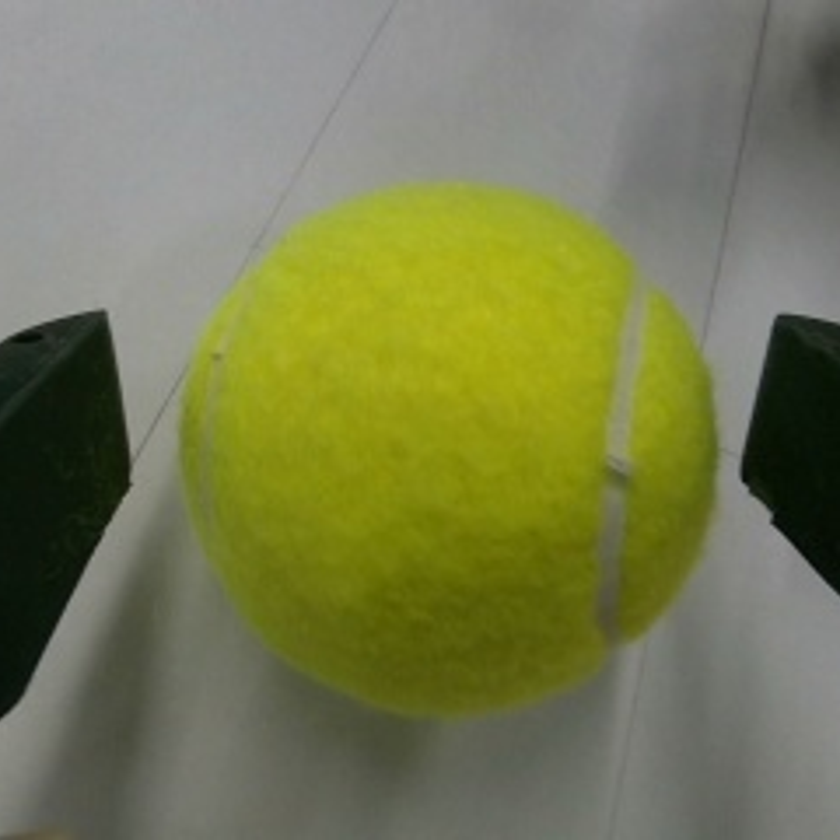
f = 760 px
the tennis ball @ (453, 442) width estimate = 5.7cm
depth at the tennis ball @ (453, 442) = 6.8cm
